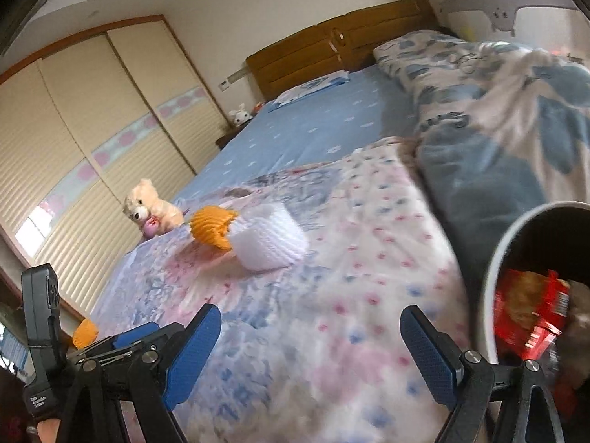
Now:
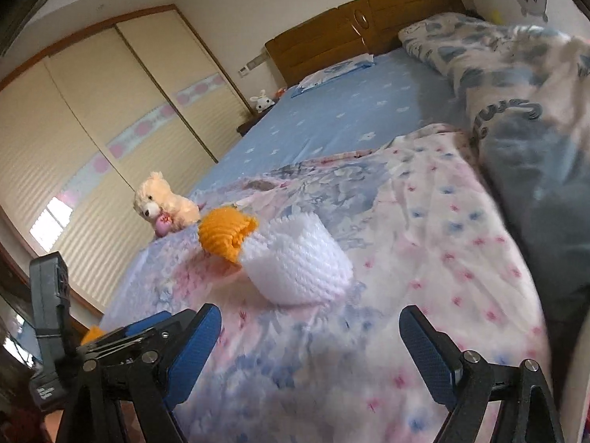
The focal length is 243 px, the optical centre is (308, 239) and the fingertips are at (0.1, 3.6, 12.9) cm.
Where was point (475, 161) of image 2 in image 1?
[414, 164]
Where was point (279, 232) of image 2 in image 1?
[256, 216]
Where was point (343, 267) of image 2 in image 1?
[302, 240]
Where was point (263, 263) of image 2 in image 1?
[244, 237]
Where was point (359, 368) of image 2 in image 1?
[312, 304]
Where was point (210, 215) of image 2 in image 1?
[201, 211]
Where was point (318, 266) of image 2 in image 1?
[285, 237]
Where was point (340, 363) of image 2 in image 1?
[298, 302]
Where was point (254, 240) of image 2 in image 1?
[237, 222]
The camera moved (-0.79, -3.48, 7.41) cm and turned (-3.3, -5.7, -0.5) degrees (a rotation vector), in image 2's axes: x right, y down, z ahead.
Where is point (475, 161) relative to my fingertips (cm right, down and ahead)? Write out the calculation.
Same point in image 1: (414, 164)
Lens distortion: too large to triangulate
Depth by eye ~ 21.8 cm
Right of the camera ~ 19.1 cm
Down from the camera ~ -8.9 cm
From the fingertips = (right, down, depth) - fingertips = (19.1, -8.9, 21.8) - (0.1, 3.6, 12.9) = (19.0, -12.5, 8.9) cm
Between the fingers? no
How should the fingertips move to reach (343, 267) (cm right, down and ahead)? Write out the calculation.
Same point in image 1: (302, 240)
Lens distortion: small
With the camera's turn undone = (302, 240) rotated by (3.3, 5.7, 0.5) degrees = (326, 226)
Disparity in y = 226 - 267 = -41 px
Pixels from centre = 226 - 239 = -13 px
Depth = (focal length * move down - pixels from centre * move ahead) / disparity = (243 * (-3.48) - (-13) * 7.41) / (-41) = (-845.64 - (-96.33)) / (-41) = -749.31 / (-41) = 18.3 cm
Right of the camera = (x - centre x) * depth / focal length = (343 - 308) * 18.3 / 243 = 2.6 cm
Down from the camera = (y - centre y) * depth / focal length = (267 - 239) * 18.3 / 243 = 2.1 cm
From the fingertips = (right, down, depth) - fingertips = (2.6, 2.1, 18.3) - (0.1, 3.6, 12.9) = (2.5, -1.5, 5.4) cm
Between the fingers? no
